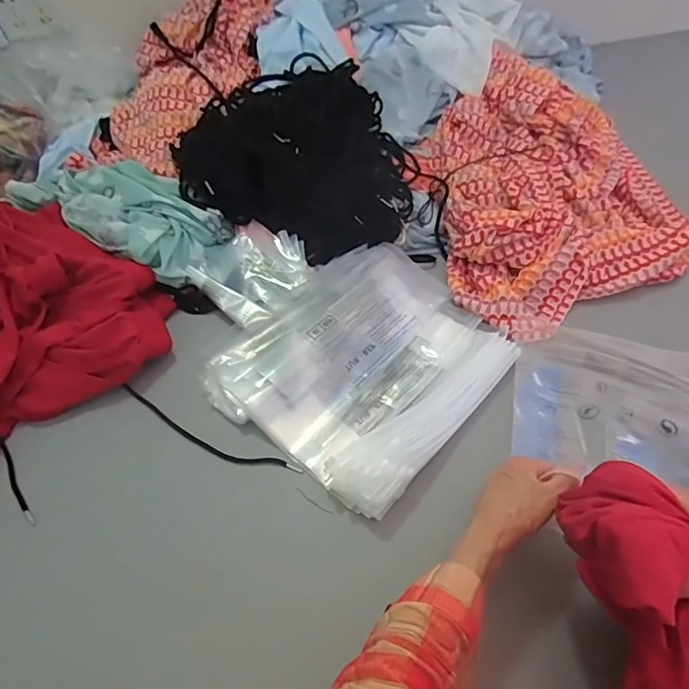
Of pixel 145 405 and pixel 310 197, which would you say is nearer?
pixel 145 405

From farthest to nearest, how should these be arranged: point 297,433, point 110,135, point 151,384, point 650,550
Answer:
1. point 110,135
2. point 151,384
3. point 297,433
4. point 650,550

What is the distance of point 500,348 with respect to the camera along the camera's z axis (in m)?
0.60

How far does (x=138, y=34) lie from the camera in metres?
0.94

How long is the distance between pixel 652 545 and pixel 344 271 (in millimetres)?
464

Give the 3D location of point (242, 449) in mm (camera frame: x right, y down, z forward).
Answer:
(-117, 120, 564)

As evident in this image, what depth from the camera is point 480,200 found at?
0.70 m

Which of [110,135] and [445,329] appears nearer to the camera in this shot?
[445,329]

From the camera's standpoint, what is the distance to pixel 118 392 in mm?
614

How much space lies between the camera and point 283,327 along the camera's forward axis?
0.59 metres

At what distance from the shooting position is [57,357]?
58.4 centimetres

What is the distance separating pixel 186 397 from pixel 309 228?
11.34 inches

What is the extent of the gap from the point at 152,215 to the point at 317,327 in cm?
30.5

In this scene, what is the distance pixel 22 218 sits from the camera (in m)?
0.70

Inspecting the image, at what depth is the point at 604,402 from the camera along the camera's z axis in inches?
21.97

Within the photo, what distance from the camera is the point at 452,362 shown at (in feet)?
1.99

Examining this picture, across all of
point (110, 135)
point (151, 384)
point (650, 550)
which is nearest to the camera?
point (650, 550)

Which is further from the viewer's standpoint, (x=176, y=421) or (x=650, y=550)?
(x=176, y=421)

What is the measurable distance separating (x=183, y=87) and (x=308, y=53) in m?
0.20

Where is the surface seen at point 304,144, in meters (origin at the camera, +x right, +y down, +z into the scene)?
(-0.053, -0.269, 0.695)

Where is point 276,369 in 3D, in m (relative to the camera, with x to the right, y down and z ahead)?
(-0.077, 0.030, 0.569)

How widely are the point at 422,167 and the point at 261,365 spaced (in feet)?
1.34
